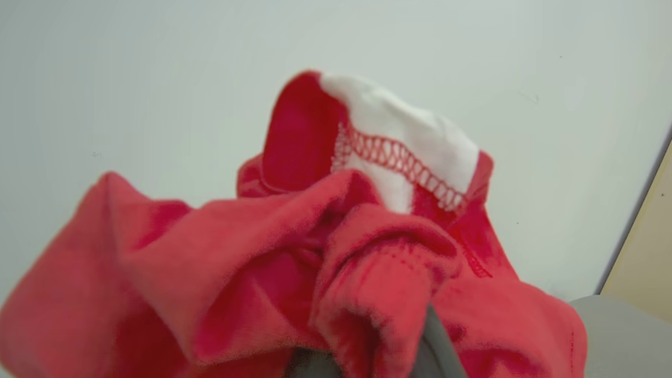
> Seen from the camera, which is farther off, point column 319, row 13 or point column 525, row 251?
Point column 525, row 251
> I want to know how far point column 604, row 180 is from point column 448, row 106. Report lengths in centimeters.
~77.7 cm
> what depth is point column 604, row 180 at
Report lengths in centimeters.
~109.1 cm
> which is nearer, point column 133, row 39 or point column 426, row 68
Point column 133, row 39
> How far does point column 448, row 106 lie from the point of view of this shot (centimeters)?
~67.6 cm
